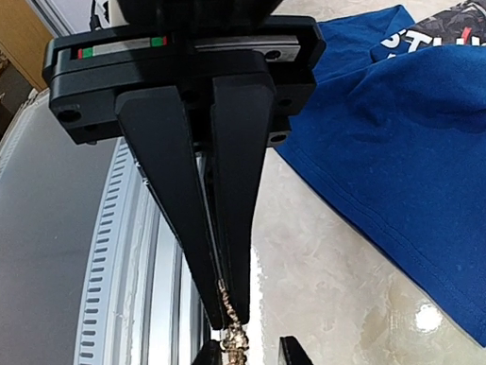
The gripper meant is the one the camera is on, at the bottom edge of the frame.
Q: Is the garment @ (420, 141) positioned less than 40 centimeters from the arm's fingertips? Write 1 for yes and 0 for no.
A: 1
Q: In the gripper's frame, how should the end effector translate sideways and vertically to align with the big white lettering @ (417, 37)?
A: 17.1 centimeters right and 10.9 centimeters up
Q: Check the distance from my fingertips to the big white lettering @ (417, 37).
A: 31.0 centimeters
